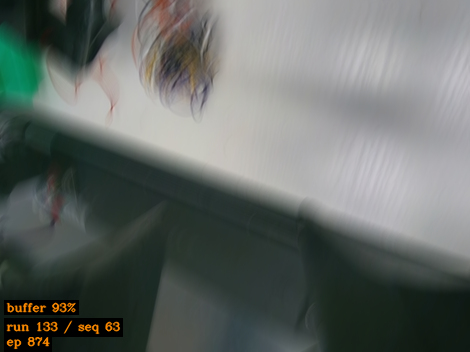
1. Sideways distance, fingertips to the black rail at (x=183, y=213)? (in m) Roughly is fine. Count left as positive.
0.06
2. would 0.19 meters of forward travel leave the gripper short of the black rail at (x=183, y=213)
no
